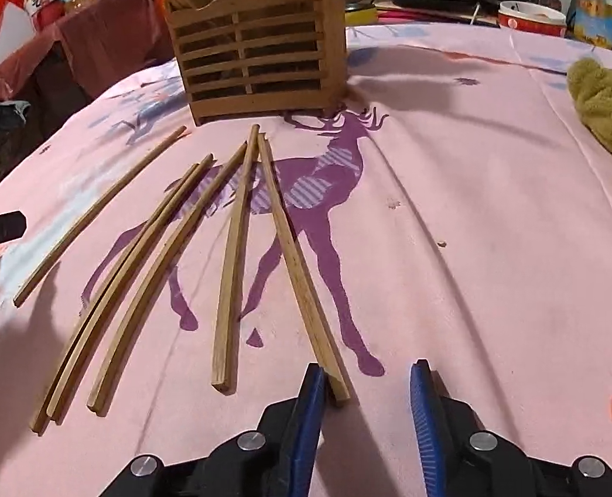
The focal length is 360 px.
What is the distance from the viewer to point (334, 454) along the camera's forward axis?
0.11m

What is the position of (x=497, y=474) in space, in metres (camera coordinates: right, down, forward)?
(0.038, 0.047, 0.056)

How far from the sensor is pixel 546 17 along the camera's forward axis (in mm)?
430

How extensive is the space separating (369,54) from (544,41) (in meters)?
0.28

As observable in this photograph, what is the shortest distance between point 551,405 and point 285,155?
21.6cm

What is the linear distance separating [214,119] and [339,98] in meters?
0.12

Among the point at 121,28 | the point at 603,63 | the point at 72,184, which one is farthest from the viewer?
the point at 121,28

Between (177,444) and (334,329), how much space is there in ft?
0.26

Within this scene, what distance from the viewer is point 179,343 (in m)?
0.15

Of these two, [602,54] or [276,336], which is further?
[602,54]

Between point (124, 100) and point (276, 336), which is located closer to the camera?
point (276, 336)

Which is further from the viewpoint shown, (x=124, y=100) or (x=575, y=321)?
(x=124, y=100)

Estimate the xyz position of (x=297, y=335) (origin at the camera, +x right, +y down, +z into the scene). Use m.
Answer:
(-0.004, 0.035, 0.143)

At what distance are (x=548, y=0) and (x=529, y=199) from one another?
0.77 meters

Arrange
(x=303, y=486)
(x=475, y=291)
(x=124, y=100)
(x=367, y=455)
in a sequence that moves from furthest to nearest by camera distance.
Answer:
(x=124, y=100)
(x=475, y=291)
(x=367, y=455)
(x=303, y=486)

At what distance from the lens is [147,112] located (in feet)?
1.24

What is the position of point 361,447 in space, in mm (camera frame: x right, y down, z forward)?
(16, 66, 106)

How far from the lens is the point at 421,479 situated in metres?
0.09

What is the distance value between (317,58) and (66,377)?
0.27 meters

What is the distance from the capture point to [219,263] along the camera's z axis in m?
0.18

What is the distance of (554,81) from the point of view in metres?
0.30

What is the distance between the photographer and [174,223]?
8.45 inches

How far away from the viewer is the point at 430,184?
192 mm
